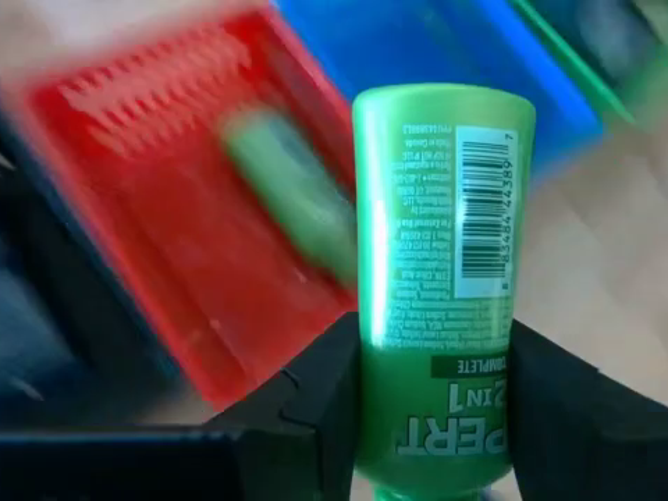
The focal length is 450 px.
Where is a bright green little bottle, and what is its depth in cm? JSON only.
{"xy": [443, 237], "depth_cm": 7.9}
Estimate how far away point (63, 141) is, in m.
0.185
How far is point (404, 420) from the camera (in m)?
0.081
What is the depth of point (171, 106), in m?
0.221
